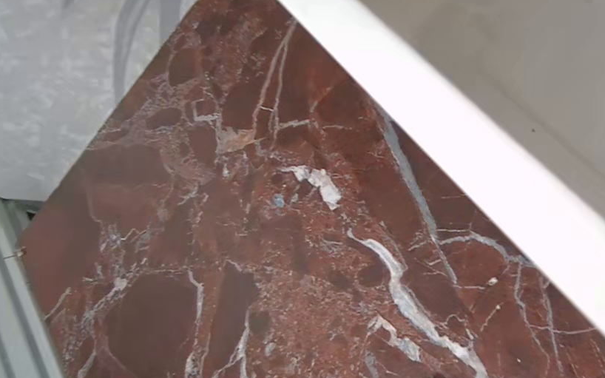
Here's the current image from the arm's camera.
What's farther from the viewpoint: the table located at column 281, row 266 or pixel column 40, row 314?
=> Pixel column 40, row 314.
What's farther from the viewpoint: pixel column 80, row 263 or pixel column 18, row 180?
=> Pixel column 18, row 180.
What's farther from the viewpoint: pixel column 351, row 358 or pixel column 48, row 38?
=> Pixel column 48, row 38.
